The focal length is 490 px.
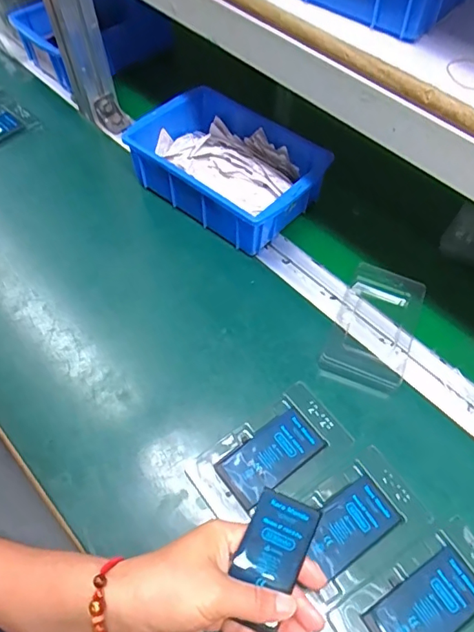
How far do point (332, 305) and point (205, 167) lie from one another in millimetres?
210

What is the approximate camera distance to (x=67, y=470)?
41.4cm

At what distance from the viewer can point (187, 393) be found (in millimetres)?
451

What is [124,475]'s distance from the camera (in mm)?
410

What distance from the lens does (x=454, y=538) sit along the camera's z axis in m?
0.376

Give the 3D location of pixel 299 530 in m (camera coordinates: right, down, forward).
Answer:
(0.043, 0.146, 0.336)

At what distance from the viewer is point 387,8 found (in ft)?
1.096

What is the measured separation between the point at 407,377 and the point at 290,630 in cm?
23.0

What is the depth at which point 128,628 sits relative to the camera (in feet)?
0.995

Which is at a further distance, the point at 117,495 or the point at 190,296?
the point at 190,296

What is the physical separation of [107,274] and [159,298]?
65mm

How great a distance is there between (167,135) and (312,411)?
0.368m

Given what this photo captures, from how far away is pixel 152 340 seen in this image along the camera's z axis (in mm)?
482

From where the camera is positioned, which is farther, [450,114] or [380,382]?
[380,382]

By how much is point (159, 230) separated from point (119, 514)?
0.296 metres

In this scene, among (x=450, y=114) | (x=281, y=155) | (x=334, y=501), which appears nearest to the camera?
(x=450, y=114)

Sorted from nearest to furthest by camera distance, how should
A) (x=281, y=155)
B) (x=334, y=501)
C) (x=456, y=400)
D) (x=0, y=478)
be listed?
(x=334, y=501), (x=456, y=400), (x=281, y=155), (x=0, y=478)

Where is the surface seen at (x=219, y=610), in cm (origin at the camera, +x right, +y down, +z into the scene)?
(-1.1, 17.7, 29.7)

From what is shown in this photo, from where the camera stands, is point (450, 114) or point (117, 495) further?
point (117, 495)

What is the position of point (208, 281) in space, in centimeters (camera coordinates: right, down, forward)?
(-3.0, -3.6, 51.0)

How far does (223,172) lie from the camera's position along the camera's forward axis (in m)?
0.540

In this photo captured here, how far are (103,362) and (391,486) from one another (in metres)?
0.278

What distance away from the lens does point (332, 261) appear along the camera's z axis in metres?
0.579
